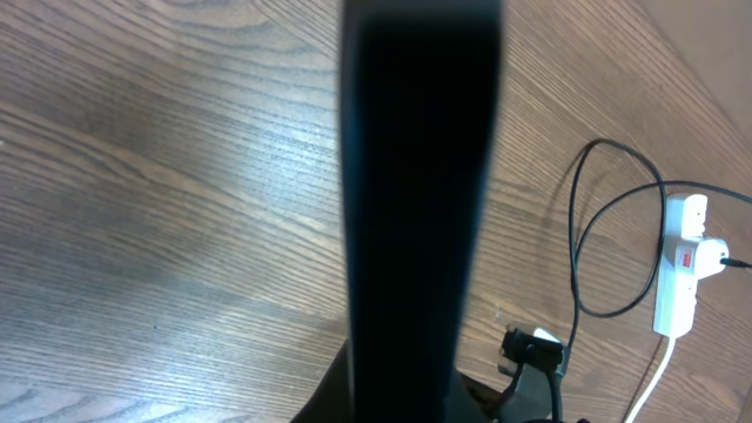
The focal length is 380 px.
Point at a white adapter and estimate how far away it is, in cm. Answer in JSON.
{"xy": [693, 253], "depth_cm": 48.6}
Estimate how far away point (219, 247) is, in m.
0.277
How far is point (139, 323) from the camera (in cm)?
26.1
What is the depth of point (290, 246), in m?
0.300
